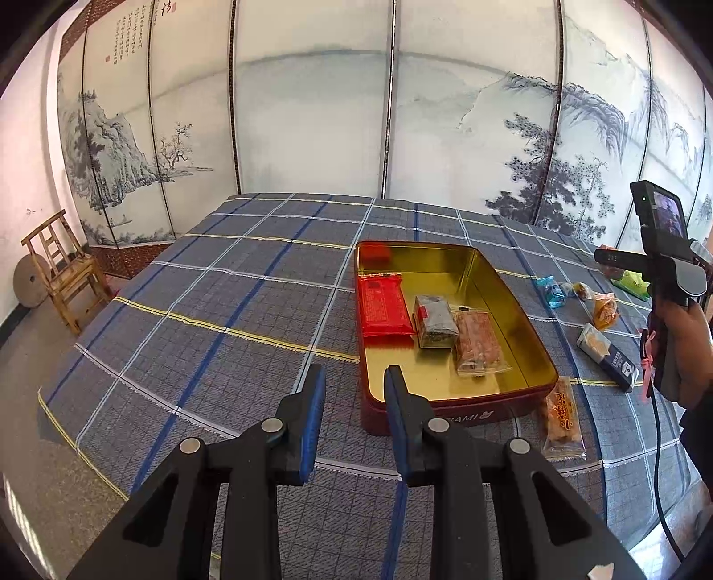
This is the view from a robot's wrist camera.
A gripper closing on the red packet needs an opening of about 5.2 cm.
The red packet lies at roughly 30.8 cm from the camera.
